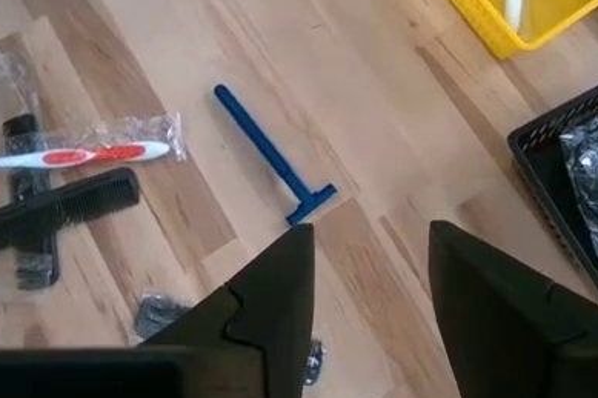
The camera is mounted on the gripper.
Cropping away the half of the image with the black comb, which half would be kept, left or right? right
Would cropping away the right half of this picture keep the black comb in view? yes
